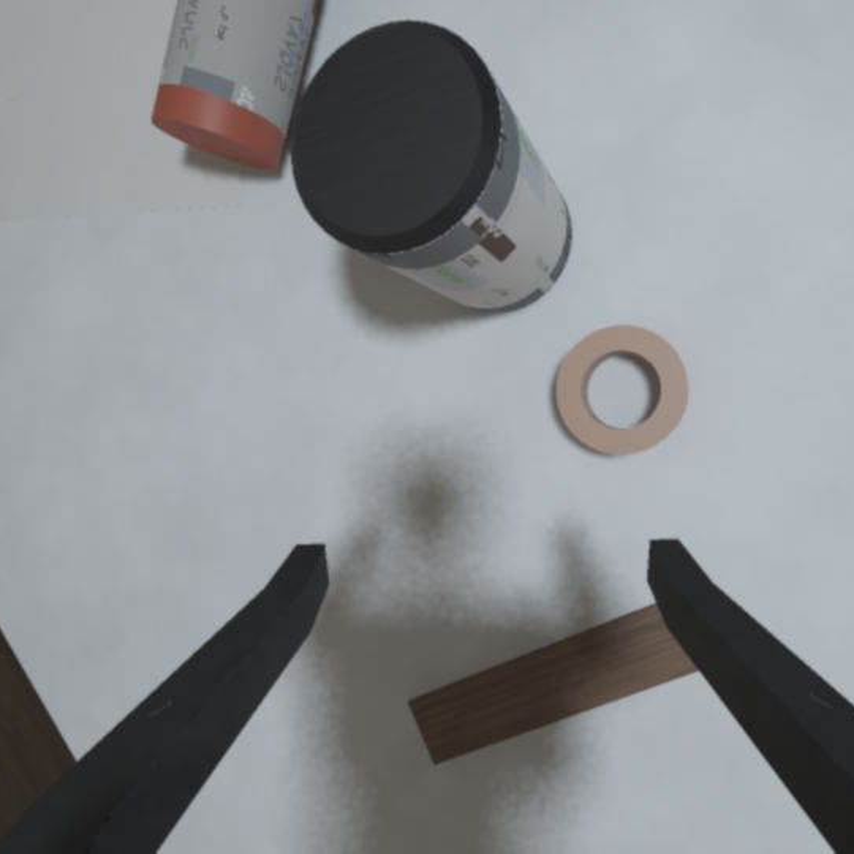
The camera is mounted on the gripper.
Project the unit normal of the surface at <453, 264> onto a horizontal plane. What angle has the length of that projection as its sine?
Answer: ~90 degrees
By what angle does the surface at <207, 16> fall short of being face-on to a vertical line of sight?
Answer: ~12 degrees
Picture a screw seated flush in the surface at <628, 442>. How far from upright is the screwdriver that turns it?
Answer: ~0 degrees
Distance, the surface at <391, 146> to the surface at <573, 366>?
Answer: ~121 mm
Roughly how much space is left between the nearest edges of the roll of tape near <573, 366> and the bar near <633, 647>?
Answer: ~61 mm
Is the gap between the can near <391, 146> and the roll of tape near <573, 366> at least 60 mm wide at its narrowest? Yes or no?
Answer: No
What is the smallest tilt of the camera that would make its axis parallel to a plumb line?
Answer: ~22 degrees
